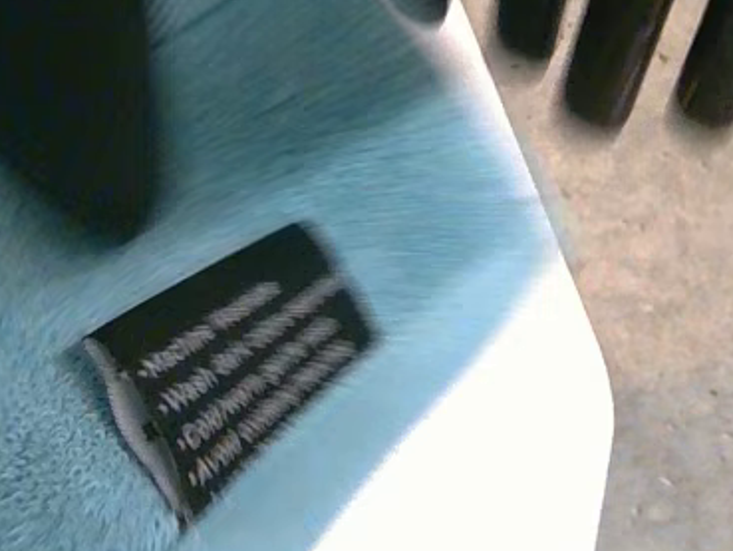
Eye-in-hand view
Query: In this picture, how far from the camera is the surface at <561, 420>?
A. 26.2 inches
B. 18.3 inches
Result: B.
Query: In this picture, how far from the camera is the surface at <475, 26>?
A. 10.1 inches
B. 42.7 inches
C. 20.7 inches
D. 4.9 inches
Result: C.
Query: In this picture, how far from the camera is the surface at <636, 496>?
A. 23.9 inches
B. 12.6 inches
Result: A.
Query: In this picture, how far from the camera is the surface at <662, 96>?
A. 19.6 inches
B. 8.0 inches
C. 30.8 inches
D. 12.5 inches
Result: A.
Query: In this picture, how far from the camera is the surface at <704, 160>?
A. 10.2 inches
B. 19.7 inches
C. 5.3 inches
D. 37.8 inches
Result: B.
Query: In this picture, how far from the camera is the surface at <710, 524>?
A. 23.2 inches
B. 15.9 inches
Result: A.
